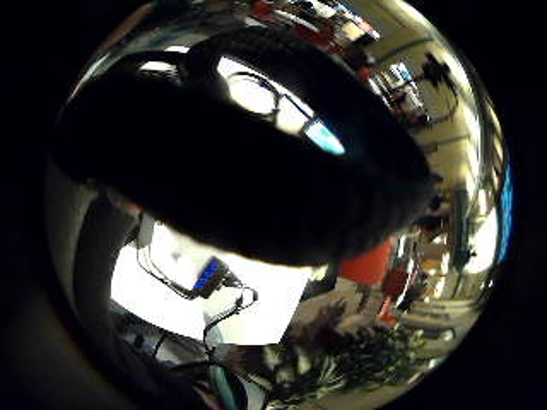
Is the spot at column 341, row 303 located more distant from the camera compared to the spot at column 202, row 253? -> yes
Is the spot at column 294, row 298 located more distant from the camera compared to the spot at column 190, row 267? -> yes
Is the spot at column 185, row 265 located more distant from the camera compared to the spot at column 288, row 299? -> no
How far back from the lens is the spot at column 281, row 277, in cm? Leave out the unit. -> 28.9
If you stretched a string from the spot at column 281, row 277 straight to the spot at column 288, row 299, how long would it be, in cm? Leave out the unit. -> 7.8
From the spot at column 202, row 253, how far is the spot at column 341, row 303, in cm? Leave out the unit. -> 235.2
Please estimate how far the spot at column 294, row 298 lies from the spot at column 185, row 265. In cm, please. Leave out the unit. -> 28.8
